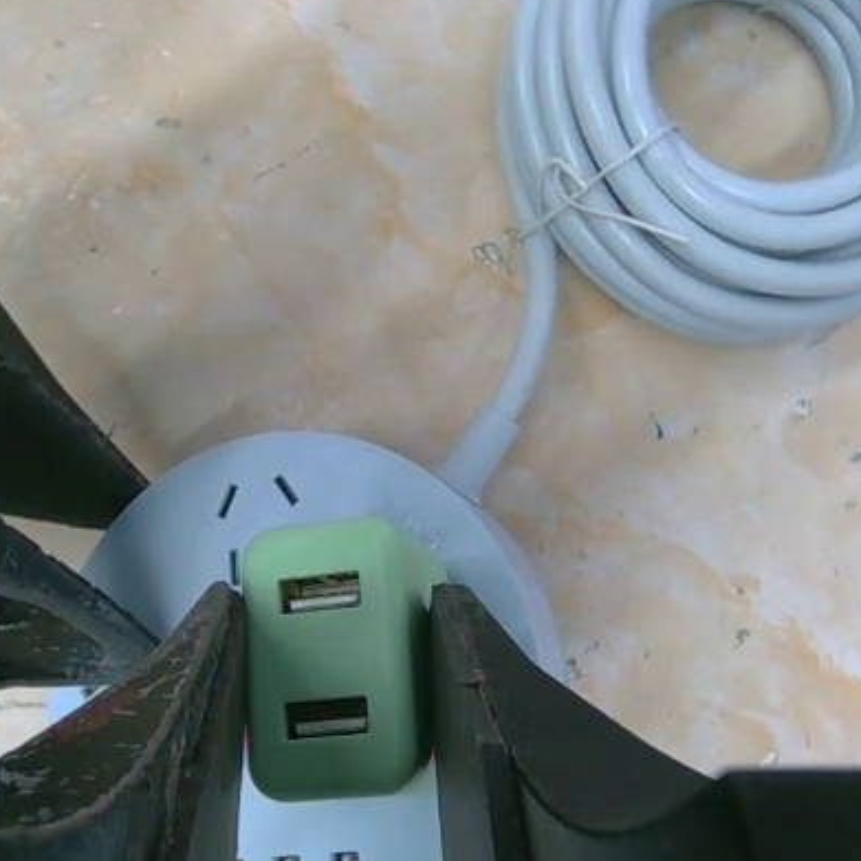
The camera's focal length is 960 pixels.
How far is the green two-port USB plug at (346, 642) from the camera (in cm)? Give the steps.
Real size ~ 3.8 cm
Endpoints: (337, 519), (358, 796)
Size in the image = sqrt((358 - 337)**2 + (796 - 519)**2) = 278 px
Depth = focal length * real size / size in the image = 960 * 3.8 / 278 = 13.1 cm
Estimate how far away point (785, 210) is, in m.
0.200
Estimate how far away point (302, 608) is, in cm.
13.6
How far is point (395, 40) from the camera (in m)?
0.234
